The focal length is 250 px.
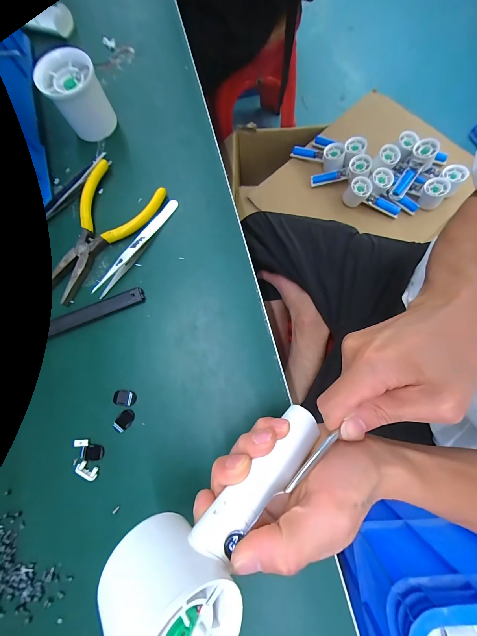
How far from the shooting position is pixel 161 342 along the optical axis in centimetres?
24.3

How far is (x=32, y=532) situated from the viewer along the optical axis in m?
0.210

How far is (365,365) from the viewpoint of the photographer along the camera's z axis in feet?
0.504

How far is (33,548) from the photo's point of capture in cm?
20.8

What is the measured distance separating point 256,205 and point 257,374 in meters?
0.649

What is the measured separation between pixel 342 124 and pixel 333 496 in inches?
42.28

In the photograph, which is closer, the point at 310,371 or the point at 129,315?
the point at 129,315

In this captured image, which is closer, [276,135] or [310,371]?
[310,371]

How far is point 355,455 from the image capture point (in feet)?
0.527

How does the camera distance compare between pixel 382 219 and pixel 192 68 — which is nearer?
pixel 192 68

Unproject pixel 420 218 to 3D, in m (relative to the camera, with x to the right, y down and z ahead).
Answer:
(0.500, -0.274, 0.687)

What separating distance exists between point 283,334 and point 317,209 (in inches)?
15.74

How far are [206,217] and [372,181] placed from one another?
63.8 cm

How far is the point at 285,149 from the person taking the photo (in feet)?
2.667

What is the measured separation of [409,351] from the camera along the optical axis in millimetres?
149

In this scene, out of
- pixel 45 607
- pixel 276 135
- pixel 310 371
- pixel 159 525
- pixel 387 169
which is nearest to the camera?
pixel 159 525

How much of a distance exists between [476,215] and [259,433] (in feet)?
1.042

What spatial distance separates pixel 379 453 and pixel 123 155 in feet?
1.234

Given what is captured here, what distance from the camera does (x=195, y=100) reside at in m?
0.290

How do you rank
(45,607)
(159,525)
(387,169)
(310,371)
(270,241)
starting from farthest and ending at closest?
(387,169) > (270,241) > (310,371) > (45,607) > (159,525)

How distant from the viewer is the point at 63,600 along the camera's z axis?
0.657 feet

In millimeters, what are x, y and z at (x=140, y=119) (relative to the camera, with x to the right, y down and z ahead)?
(-113, -230, 290)

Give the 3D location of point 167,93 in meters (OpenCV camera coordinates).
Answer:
(-0.083, -0.264, 0.293)
